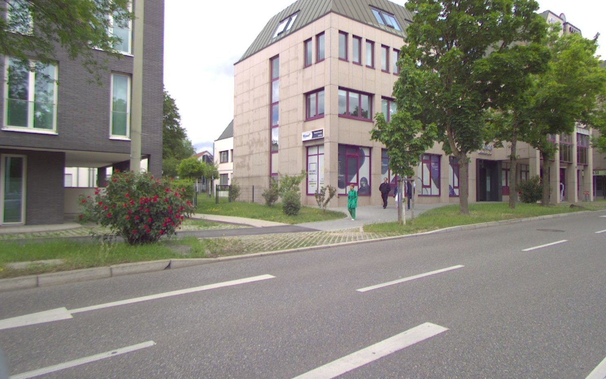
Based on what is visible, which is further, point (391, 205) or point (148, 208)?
point (391, 205)

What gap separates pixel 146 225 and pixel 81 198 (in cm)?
162

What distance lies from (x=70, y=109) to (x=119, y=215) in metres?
9.84

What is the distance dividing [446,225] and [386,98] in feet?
47.9

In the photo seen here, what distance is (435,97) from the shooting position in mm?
18546

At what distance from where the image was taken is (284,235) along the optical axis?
40.7 ft

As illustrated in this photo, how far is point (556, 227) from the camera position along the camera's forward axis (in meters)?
14.3

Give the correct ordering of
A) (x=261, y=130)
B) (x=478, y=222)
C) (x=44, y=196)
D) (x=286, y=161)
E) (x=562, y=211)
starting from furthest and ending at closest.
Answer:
(x=261, y=130), (x=286, y=161), (x=562, y=211), (x=44, y=196), (x=478, y=222)

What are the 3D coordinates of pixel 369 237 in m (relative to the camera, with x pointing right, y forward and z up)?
(1.81, 11.08, -1.25)

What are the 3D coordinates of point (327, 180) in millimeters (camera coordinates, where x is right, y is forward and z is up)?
(1402, 23659, 518)

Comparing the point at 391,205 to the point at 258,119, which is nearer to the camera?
the point at 391,205

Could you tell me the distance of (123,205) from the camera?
774cm

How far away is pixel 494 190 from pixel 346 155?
17174 millimetres

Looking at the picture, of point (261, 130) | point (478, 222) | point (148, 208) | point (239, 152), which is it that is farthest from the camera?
point (239, 152)

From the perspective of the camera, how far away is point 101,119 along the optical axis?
15949 mm

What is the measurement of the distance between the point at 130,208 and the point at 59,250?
4.79 ft

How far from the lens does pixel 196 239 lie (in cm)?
996

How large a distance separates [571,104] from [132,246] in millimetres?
24544

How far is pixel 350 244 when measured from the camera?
10.1 m

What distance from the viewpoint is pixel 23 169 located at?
51.6 ft

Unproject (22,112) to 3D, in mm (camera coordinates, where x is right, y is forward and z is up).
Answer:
(-10387, 14596, 2732)

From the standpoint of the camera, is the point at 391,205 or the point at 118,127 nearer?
the point at 118,127

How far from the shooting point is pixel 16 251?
720cm
